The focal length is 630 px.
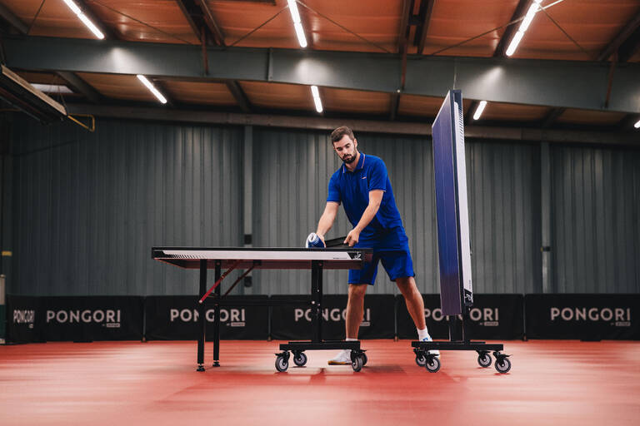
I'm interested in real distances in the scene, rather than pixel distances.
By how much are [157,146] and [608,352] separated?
1060 cm

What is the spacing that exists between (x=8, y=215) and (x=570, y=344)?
11.7 m

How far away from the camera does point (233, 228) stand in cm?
1430

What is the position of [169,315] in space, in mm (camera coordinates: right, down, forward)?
(-2370, 1622, 9867)

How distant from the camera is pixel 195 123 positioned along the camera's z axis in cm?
1449

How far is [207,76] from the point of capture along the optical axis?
38.1 feet

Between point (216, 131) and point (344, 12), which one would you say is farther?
point (216, 131)

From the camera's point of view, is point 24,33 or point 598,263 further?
point 598,263

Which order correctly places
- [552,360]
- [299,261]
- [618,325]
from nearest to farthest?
[299,261]
[552,360]
[618,325]

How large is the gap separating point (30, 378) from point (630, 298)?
9096 millimetres

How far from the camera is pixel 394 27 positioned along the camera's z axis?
34.7 ft

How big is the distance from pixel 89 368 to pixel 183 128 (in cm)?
1026

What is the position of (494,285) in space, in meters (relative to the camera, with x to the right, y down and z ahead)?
(4.04, 1.69, 14.50)

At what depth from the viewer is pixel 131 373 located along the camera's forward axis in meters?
4.34

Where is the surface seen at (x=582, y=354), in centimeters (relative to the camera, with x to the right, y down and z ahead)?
(278, 151, 664)

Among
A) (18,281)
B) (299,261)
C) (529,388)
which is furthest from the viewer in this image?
(18,281)

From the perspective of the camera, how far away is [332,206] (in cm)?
503

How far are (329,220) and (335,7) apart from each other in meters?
6.02

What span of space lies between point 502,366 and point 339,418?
2.18 m

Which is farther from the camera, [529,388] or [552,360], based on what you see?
[552,360]

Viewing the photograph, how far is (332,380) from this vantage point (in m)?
3.73

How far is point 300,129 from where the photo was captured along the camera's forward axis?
14641 mm

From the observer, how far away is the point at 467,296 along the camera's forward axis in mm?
4340
